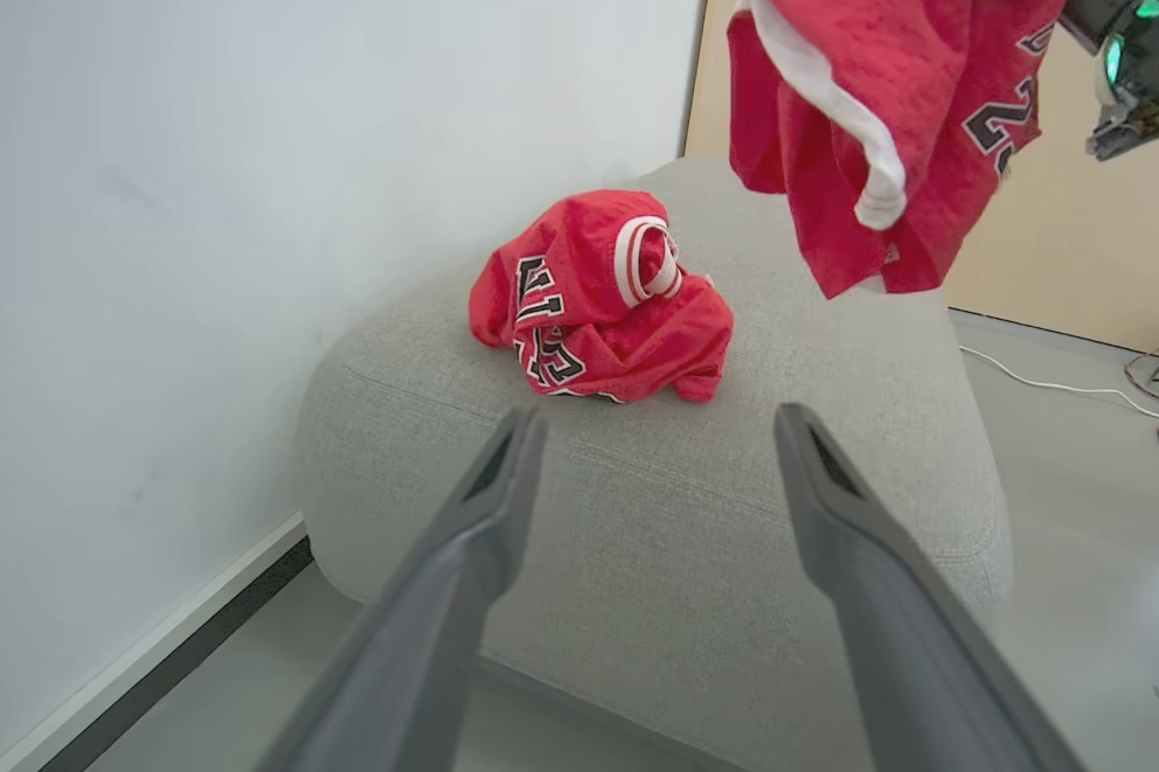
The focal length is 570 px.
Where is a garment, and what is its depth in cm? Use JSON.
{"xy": [890, 26], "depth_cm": 21.4}
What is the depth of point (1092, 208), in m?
1.308
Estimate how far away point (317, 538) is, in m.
0.492
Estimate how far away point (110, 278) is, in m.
0.391
